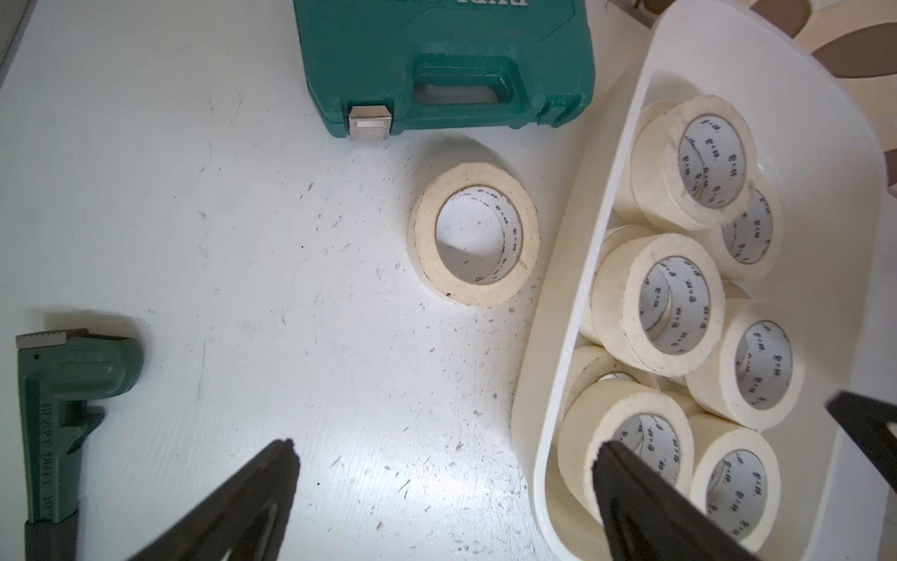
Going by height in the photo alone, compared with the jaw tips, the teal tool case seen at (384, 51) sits higher.
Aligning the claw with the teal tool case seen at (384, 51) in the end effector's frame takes 4.5 cm to the left and 12.4 cm up.
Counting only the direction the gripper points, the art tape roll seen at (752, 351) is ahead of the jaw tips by 20.7 cm.
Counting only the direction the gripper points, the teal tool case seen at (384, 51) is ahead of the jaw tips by 21.1 cm.
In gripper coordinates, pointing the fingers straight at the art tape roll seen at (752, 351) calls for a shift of 33.3 cm to the right and 13.1 cm down.
